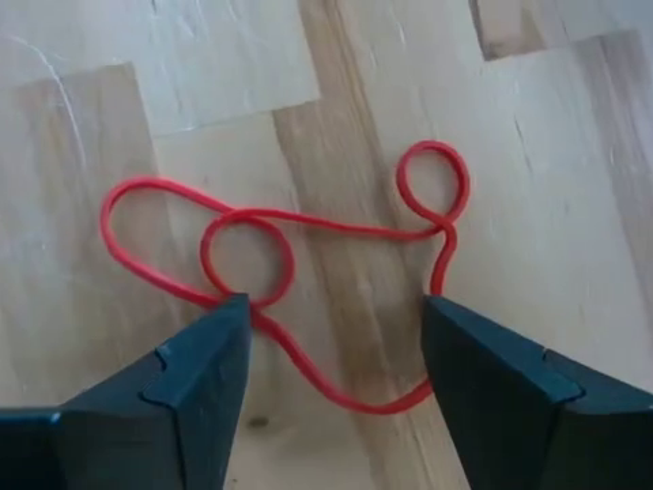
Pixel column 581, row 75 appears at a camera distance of 4.2 in.
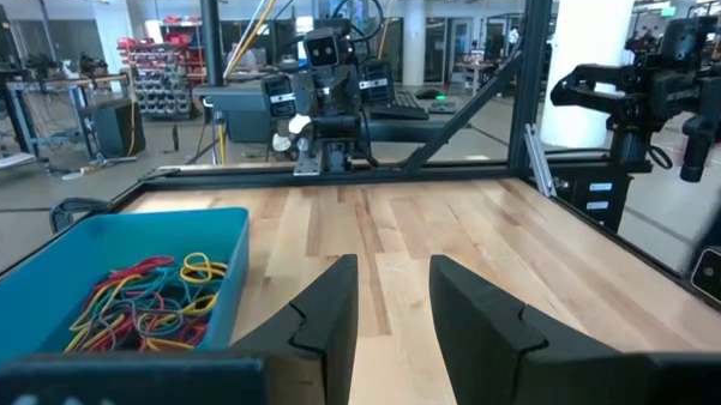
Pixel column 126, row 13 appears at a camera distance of 157.6 in.
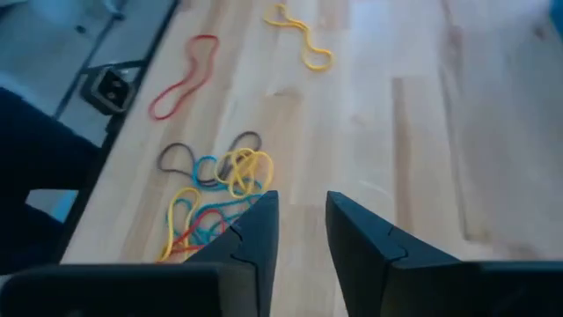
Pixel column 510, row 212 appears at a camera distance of 7.9 in.
